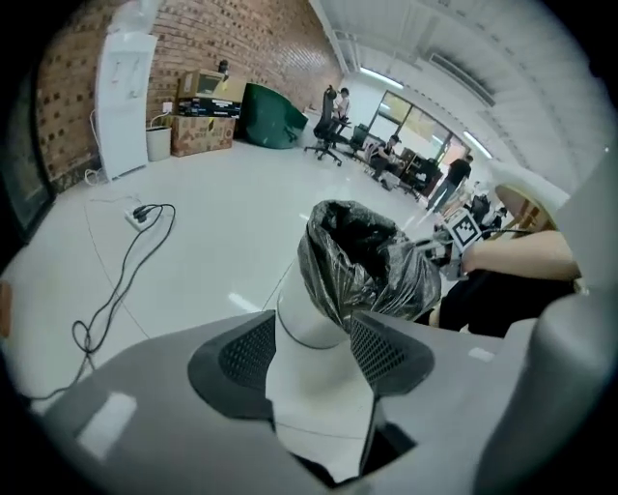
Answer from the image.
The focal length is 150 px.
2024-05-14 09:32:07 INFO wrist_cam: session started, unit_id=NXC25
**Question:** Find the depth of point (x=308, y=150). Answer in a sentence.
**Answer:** The range from the camera to point (x=308, y=150) is 2408 millimeters.

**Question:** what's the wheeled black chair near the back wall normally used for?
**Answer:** It's normally used for sitting on, typically at a desk.

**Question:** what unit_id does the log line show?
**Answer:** The log line shows unit_id NXC25.

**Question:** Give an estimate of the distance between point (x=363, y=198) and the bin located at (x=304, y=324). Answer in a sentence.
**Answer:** Between point (x=363, y=198) and the bin located at (x=304, y=324), the distance is 1398 millimeters.

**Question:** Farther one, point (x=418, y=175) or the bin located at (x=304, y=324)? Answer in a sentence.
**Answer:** Of point (x=418, y=175) and the bin located at (x=304, y=324), the one with the larger depth is point (x=418, y=175).

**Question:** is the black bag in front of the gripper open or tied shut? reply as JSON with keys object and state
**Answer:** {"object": "black bag", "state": "open"}

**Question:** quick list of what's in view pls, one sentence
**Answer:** In view are a white bin with a black plastic liner, a cable on the floor, stacked boxes, a dark green rounded object, office chairs, several people and a brick wall.

